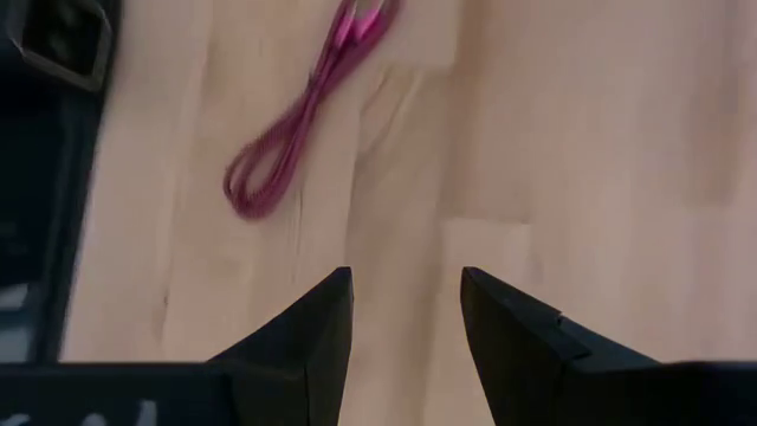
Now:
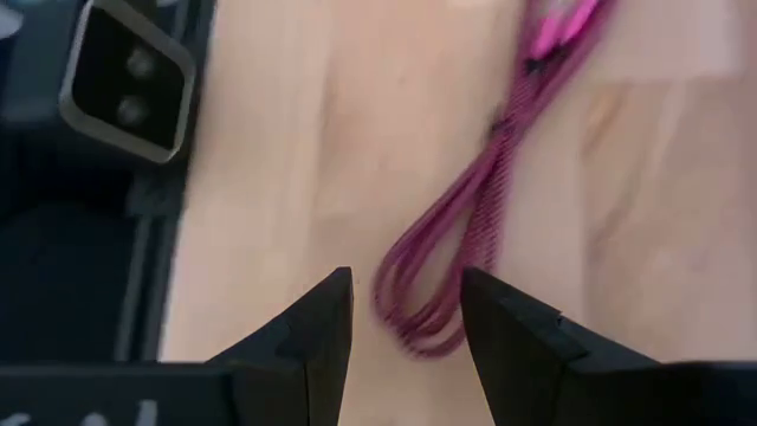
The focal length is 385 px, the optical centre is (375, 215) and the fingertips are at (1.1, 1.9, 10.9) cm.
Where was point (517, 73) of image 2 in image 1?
[324, 54]
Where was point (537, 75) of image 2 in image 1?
[333, 57]
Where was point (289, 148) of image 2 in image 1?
[179, 88]
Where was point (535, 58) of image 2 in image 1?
[335, 45]
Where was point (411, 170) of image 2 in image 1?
[261, 104]
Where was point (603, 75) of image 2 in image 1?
[385, 57]
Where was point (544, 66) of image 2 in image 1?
[342, 50]
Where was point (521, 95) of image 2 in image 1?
[324, 68]
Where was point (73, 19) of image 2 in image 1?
out of view
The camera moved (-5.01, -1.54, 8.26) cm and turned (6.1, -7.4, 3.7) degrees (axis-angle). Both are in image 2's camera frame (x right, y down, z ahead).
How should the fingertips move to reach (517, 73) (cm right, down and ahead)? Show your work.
In image 1: (324, 54)
Lens distortion: small
With the camera's turn undone = (324, 54) rotated by (-6.1, 7.4, -3.7) degrees = (366, 103)
Shift in x = 366 − 517 = -151 px
Pixels from centre = 366 − 375 = -9 px
Depth = (focal length × move right − pixels from centre × move ahead) ÷ shift = (385 × (-5.01) − (-9) × 8.26) ÷ (-151) = (-1928.85 − (-74.34)) ÷ (-151) = -1854.51 ÷ (-151) = 12.3 cm
Right of the camera = (x − centre x) × depth ÷ focal length = (517 − 375) × 12.3 ÷ 385 = 4.5 cm
Down from the camera = (y − centre y) × depth ÷ focal length = (73 − 215) × 12.3 ÷ 385 = -4.5 cm
From the fingertips = (right, down, depth) − fingertips = (4.5, -4.5, 12.3) − (1.1, 1.9, 10.9) = (3.4, -6.4, 1.4) cm
Between the fingers? no
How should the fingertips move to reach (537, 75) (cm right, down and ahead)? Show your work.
In image 1: (333, 57)
Lens distortion: small
With the camera's turn undone = (333, 57) rotated by (-6.1, 7.4, -3.7) degrees = (375, 105)
Shift in x = 375 − 537 = -162 px
Pixels from centre = 375 − 375 = 0 px
Depth = (focal length × move right − pixels from centre × move ahead) ÷ shift = (385 × (-5.01) − 0 × 8.26) ÷ (-162) = (-1928.85 − 0) ÷ (-162) = -1928.85 ÷ (-162) = 11.9 cm
Right of the camera = (x − centre x) × depth ÷ focal length = (537 − 375) × 11.9 ÷ 385 = 5.0 cm
Down from the camera = (y − centre y) × depth ÷ focal length = (75 − 215) × 11.9 ÷ 385 = -4.3 cm
From the fingertips = (right, down, depth) − fingertips = (5.0, -4.3, 11.9) − (1.1, 1.9, 10.9) = (3.9, -6.2, 1.0) cm
Between the fingers? no
